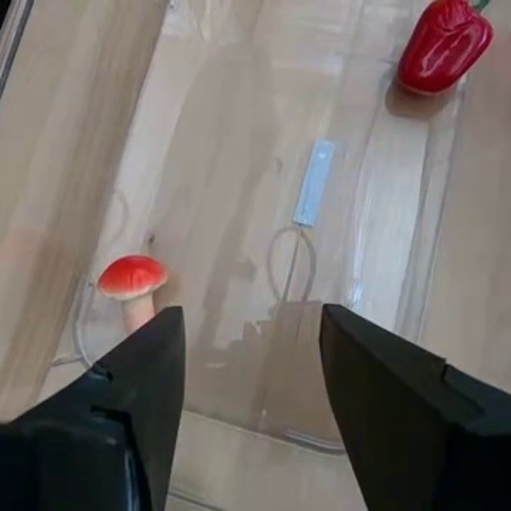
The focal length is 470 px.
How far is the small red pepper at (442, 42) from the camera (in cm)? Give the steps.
Real size ≈ 2.7 cm
Edge pixels: (414, 29), (477, 59)
Size in the image = √((477 - 414)² + (59 - 29)²) = 70 px
Distance from the camera = focal length · real size / size in the image = 470 · 2.7 / 70 = 18.1 cm
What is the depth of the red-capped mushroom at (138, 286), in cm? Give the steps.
Real size ≈ 2.3 cm
Edge pixels: (118, 300), (165, 269)
Size in the image = √((165 - 118)² + (300 - 269)²) = 56 px
Distance from the camera = focal length · real size / size in the image = 470 · 2.3 / 56 = 19.3 cm
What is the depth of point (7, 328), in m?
0.220
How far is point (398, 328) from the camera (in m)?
0.190
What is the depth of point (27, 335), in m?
0.217
